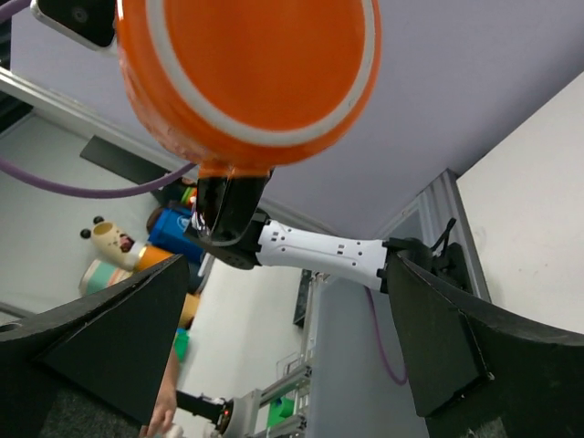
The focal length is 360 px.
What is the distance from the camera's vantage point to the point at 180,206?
9.256 ft

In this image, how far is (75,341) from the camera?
2.98 inches

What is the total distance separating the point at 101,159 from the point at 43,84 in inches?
7.72

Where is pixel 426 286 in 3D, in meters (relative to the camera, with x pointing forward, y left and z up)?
(0.106, -0.038, -0.020)

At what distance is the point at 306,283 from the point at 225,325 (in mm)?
664

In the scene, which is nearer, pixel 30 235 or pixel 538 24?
pixel 538 24

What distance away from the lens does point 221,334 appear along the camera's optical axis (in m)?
2.42

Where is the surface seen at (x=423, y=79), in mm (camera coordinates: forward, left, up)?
(633, -222, 244)

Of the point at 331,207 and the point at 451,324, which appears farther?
the point at 331,207

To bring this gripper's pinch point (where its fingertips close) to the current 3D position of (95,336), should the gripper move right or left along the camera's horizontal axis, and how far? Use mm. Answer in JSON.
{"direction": "left", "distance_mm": 42}

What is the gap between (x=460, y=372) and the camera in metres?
0.08

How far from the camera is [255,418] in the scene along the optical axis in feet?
3.30

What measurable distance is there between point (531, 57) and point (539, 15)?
0.06 m

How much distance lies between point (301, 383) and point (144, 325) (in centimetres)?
88.9

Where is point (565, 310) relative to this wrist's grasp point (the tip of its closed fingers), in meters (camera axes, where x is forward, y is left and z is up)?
(0.267, -0.318, -0.091)

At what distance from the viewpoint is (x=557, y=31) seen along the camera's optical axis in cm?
55.6

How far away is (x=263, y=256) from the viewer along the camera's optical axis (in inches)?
21.49

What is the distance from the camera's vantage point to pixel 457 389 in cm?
8.2

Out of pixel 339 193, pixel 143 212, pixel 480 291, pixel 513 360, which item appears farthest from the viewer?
pixel 143 212

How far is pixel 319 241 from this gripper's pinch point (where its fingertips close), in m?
0.40

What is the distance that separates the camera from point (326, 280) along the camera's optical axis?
3.518 ft

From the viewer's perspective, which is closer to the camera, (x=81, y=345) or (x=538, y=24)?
(x=81, y=345)

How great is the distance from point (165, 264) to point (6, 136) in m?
3.42

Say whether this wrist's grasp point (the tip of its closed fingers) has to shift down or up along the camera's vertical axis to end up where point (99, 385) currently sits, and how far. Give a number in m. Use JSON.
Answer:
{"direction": "down", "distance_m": 0.022}

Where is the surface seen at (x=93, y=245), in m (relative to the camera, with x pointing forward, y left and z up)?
(2.499, 1.444, -0.195)

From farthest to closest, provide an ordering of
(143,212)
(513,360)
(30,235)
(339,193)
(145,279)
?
(143,212) > (30,235) > (339,193) > (145,279) > (513,360)
